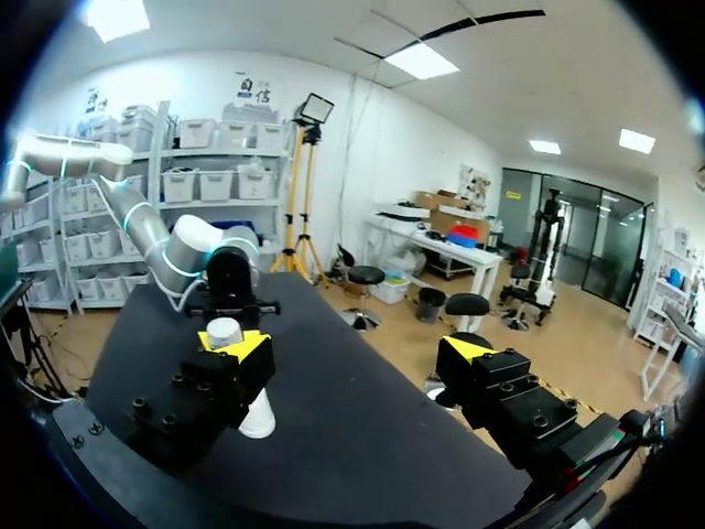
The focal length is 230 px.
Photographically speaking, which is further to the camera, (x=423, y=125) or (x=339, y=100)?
(x=423, y=125)

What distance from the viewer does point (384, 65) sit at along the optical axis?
185.8cm

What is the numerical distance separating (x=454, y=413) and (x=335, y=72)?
3338mm

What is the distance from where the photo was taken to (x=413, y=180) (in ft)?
10.122

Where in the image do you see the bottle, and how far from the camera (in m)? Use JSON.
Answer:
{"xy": [261, 419], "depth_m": 0.244}

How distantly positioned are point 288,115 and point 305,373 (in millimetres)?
2444

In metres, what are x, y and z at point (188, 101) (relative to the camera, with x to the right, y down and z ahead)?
(-1.666, -1.567, 1.411)

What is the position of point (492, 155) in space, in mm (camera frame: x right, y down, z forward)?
(2914, -2268, 4029)

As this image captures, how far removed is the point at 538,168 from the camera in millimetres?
3617

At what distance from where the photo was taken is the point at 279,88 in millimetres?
1840

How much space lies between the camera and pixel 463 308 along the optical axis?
121.9cm

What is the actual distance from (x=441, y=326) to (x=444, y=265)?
132.9 cm

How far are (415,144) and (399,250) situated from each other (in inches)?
60.45

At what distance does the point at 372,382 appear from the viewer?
16.03 inches

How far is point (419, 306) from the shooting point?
6.782 feet

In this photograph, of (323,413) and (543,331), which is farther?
(543,331)

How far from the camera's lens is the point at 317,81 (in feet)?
6.549

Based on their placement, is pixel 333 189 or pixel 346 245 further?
pixel 346 245
